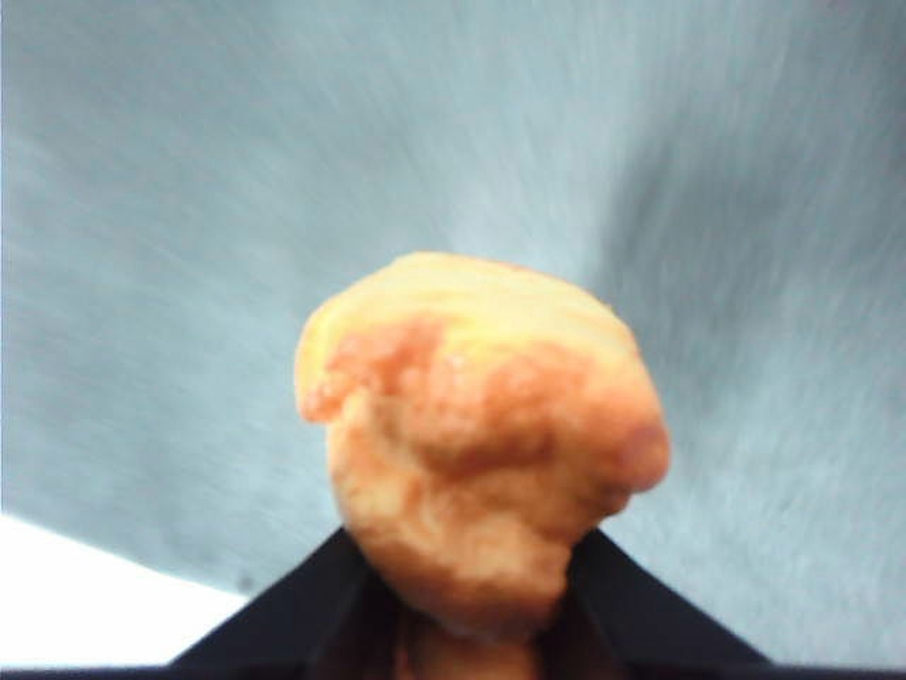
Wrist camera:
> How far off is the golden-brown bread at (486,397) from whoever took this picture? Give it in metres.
Roughly 0.07 metres
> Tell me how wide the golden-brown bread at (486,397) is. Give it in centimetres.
Roughly 5 centimetres
